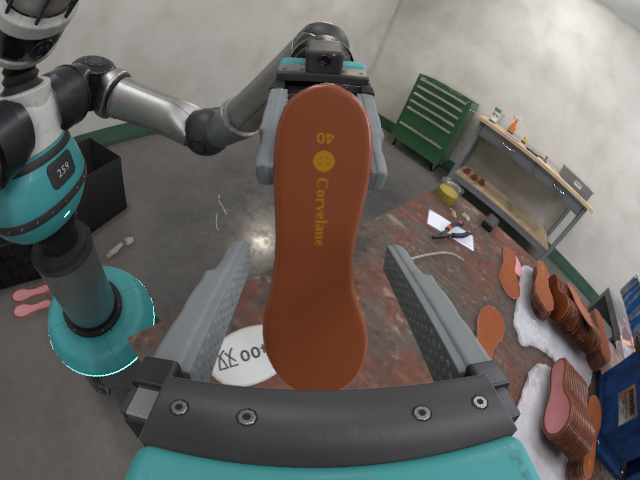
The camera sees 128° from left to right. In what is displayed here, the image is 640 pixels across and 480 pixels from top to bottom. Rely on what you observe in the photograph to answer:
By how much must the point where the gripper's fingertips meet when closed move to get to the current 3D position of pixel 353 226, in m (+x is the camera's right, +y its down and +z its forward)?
(0.022, -0.018, 0.013)

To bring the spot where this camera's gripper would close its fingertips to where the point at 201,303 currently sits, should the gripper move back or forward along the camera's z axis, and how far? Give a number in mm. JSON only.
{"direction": "back", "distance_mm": 67}

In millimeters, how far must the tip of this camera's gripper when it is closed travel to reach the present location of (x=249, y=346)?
263

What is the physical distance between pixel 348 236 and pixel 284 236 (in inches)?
1.62

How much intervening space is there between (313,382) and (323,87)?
0.235m

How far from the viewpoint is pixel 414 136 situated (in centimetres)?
302.5

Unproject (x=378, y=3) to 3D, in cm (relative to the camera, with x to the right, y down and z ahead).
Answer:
(70.6, -285.3, 256.7)

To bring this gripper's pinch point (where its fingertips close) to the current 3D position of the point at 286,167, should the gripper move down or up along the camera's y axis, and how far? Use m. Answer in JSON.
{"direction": "up", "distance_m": 0.053}

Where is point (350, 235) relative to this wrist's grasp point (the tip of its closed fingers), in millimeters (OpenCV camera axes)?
(21, -12, 16)

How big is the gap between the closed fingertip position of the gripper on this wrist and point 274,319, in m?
0.072

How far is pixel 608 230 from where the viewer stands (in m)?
2.101

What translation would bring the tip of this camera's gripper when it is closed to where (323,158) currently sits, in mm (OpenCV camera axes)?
(3, -58, -4)

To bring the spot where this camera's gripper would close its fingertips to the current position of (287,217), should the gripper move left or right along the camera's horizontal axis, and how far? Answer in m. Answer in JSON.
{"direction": "left", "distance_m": 0.019}

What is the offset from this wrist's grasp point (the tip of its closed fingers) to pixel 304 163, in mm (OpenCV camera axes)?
(-8, -55, -4)

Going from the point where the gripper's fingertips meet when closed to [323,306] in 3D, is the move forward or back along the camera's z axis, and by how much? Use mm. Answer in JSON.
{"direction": "forward", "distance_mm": 36}

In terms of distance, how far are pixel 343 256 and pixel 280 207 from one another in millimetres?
53

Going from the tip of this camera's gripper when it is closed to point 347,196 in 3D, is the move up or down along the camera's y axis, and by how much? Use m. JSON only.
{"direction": "up", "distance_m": 0.036}

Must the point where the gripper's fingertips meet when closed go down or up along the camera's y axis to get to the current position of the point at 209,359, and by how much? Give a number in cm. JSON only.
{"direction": "down", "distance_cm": 3.1}

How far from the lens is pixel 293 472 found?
0.038m

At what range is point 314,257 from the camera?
189 mm
